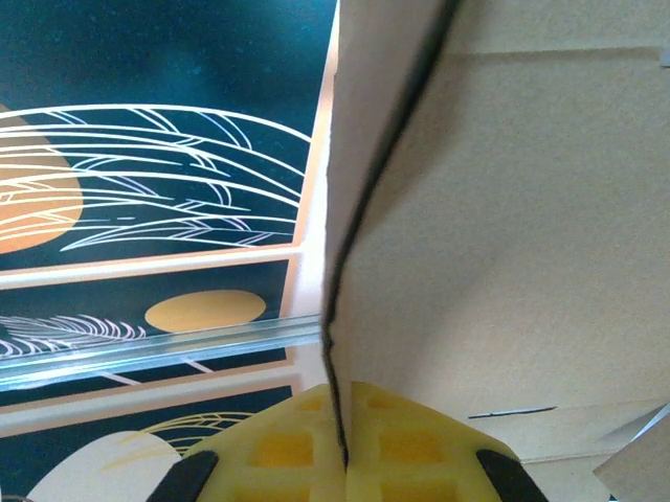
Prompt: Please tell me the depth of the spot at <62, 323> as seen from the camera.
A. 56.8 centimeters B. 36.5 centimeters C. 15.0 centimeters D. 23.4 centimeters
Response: A

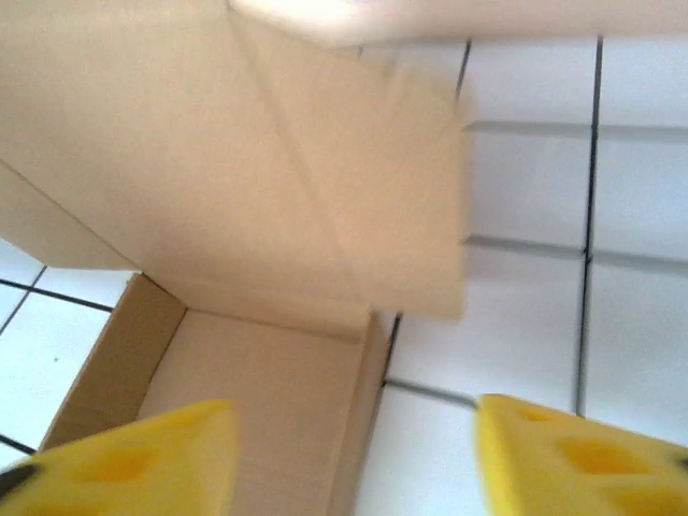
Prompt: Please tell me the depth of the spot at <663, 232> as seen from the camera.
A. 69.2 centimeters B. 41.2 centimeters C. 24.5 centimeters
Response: C

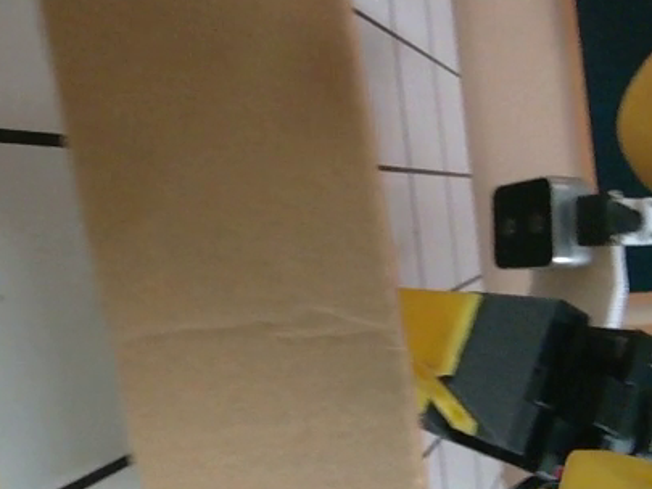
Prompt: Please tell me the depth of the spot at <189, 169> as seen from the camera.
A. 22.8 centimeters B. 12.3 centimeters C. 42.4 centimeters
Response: B

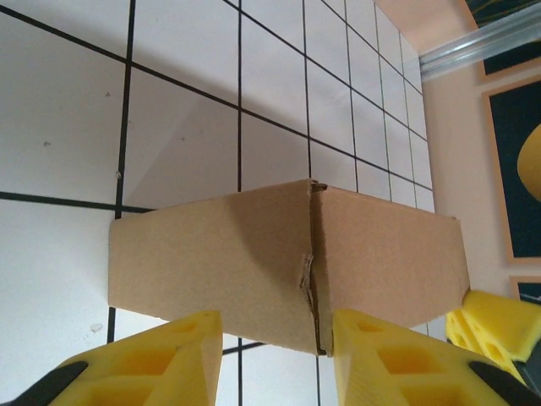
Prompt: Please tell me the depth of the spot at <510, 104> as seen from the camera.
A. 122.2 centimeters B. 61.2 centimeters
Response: B

